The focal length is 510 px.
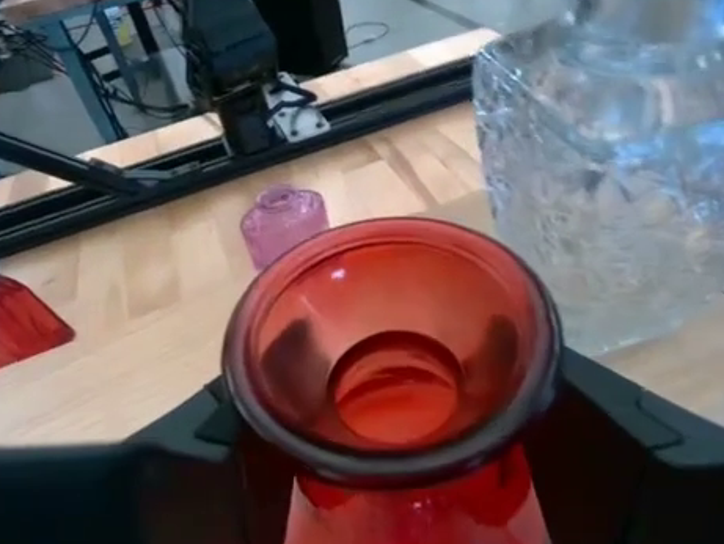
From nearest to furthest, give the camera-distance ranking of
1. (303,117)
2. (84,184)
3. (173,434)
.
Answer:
1. (173,434)
2. (84,184)
3. (303,117)

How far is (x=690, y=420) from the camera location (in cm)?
6.4

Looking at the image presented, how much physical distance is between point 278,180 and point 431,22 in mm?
2670

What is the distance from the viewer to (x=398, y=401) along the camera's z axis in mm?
97

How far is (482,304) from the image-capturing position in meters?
0.088

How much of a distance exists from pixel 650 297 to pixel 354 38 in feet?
9.826

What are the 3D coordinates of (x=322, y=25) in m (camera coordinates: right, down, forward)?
(-0.187, -1.165, 2.405)

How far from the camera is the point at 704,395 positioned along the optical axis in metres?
0.163

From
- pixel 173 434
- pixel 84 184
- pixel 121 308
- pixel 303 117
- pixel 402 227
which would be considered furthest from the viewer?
pixel 303 117

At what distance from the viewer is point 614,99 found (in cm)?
10.9

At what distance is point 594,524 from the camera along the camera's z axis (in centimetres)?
7.0

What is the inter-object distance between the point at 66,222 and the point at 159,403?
42.3cm

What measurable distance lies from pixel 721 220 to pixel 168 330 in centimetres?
19.7

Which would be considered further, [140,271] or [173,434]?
[140,271]

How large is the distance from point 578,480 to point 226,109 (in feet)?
1.747

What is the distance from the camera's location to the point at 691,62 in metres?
0.105

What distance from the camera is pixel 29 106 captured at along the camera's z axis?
2.490 meters

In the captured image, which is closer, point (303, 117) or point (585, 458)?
point (585, 458)

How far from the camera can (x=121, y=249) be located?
1.665ft

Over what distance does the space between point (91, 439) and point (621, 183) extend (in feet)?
0.620

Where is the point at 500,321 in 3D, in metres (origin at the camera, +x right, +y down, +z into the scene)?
(0.023, 0.008, 0.084)

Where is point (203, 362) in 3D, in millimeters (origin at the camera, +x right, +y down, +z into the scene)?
(-63, 36, 203)

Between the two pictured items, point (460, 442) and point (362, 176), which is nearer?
point (460, 442)
